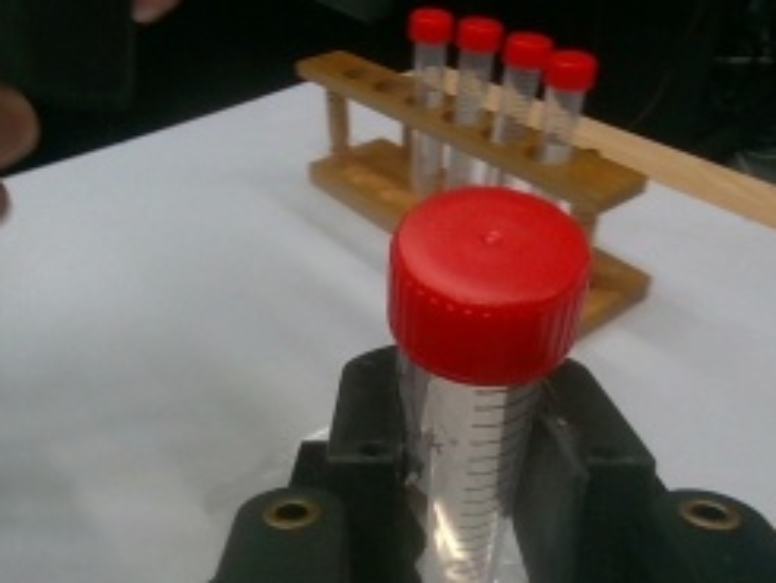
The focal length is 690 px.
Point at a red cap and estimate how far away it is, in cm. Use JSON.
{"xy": [489, 267], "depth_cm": 5.7}
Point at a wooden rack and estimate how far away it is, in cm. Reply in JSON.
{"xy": [362, 172], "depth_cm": 47.7}
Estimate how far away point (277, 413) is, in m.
0.33
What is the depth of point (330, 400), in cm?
33.1
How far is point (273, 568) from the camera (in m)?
0.06
